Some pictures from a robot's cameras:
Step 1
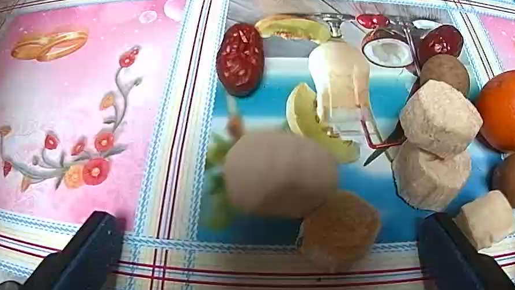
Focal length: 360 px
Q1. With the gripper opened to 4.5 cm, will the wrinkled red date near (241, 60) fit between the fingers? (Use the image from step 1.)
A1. yes

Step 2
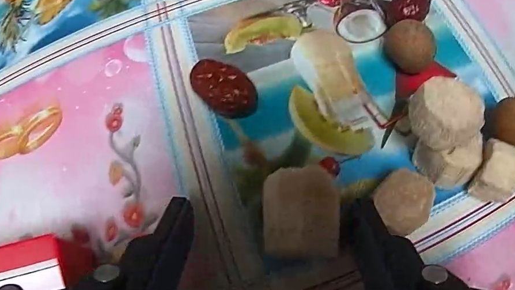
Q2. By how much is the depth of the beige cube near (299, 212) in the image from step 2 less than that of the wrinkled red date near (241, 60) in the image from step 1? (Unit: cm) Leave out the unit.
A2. 3.3

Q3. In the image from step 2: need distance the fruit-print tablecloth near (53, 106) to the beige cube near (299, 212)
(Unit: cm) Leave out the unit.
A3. 13.2

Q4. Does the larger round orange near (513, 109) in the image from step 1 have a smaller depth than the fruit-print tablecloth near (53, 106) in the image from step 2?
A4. yes

